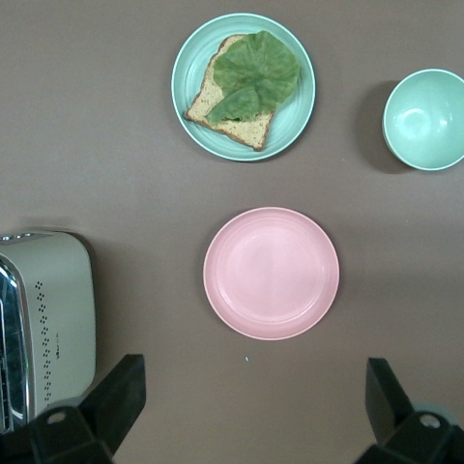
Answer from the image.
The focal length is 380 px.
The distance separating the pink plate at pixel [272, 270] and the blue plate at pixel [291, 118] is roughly 22.5 centimeters.
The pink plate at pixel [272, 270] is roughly 19.9 centimeters across.
